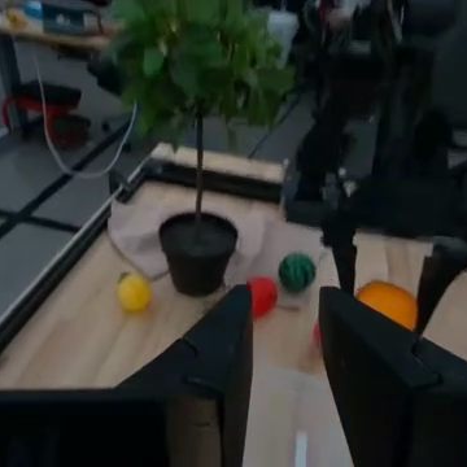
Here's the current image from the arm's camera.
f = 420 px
1. For the potted plant and the yellow fruit at pixel (132,286) to be equally far from the camera by moving only the yellow fruit at pixel (132,286), should the yellow fruit at pixel (132,286) go away from the camera or toward the camera?
Toward the camera
2. If the screen darkens row by row starting at the top, which of the potted plant or the yellow fruit at pixel (132,286) goes dark first?
The potted plant
